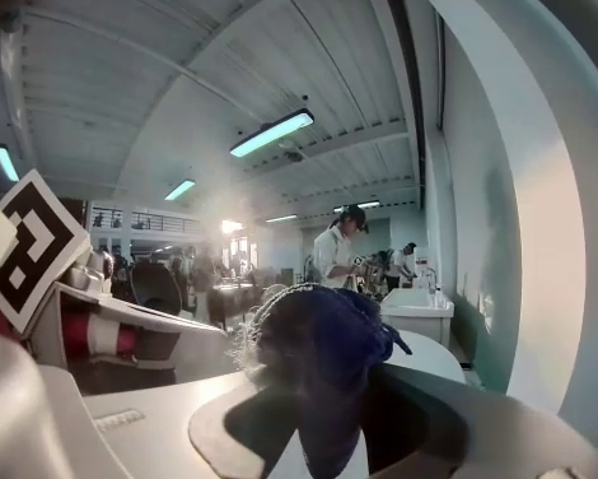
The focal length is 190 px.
Q: distance from camera to the spot at 272,97, in metres?
A: About 1.99 m
Q: Looking at this photo, would you say the spot at 345,124 is nearer to the camera than the crumpled dark-blue cloth located at 316,334? Reply YES or NO.
A: NO
Q: The spot at 426,328 is how far from the camera, in metres?
A: About 0.99 m
Q: Which is the closer of the two, the spot at 303,364 or the spot at 365,142?
A: The spot at 303,364
Q: Please report the distance between the lens and the spot at 374,128. In metres, please.
A: About 2.36 m
Q: In this picture, how far from the camera is the spot at 439,178, in metres?
A: About 1.68 m
